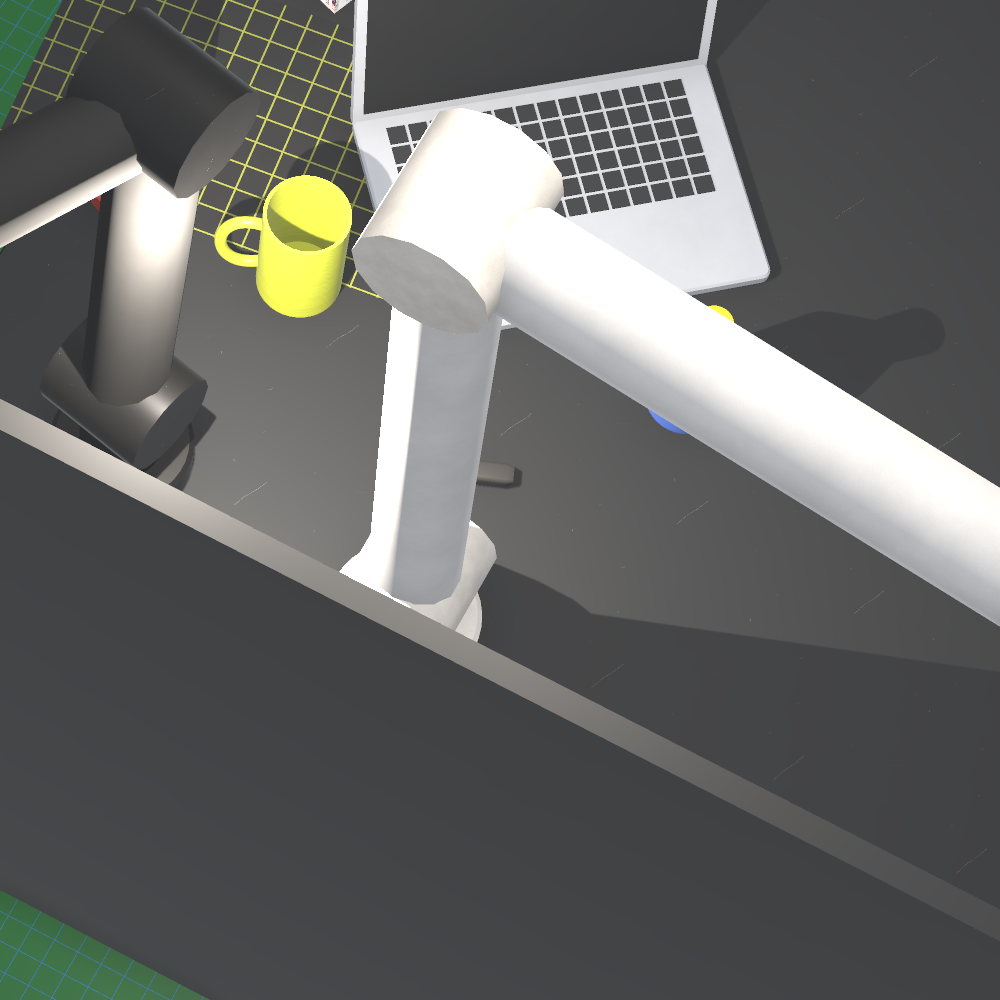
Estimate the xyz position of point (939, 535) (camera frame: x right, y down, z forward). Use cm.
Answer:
(26.7, 2.2, 199.5)

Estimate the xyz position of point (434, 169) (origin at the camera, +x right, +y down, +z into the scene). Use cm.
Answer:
(-4.0, -19.9, 198.4)

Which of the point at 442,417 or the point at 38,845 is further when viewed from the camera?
the point at 38,845

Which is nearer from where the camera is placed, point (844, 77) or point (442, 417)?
point (442, 417)

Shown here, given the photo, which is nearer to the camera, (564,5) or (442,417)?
(442,417)

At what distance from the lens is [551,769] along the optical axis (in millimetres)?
2287

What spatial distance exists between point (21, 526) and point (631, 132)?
2.369ft

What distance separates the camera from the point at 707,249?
9.127 feet

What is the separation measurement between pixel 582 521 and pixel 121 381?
43.1 cm

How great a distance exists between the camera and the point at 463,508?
2353 millimetres

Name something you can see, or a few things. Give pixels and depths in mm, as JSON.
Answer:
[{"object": "mug", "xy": [296, 245], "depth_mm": 2746}]

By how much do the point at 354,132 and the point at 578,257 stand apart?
0.834m

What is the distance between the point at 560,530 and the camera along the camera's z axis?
267.9cm

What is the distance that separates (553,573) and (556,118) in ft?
1.358

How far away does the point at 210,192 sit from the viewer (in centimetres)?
276.0

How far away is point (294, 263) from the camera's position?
263.7 cm

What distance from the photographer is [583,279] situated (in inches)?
78.16

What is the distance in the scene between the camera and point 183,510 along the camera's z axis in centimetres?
221.9
